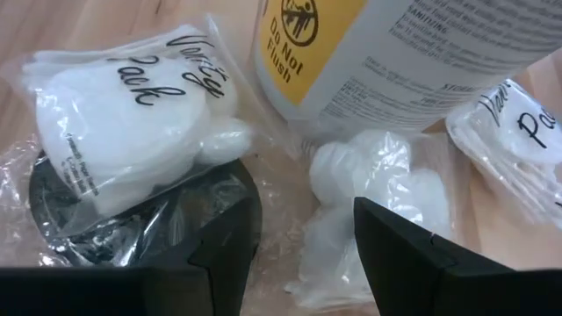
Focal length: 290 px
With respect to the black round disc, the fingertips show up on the right side of the frame.
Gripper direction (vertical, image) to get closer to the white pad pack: up.
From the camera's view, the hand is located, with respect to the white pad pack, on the right.
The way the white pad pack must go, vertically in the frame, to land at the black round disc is down.
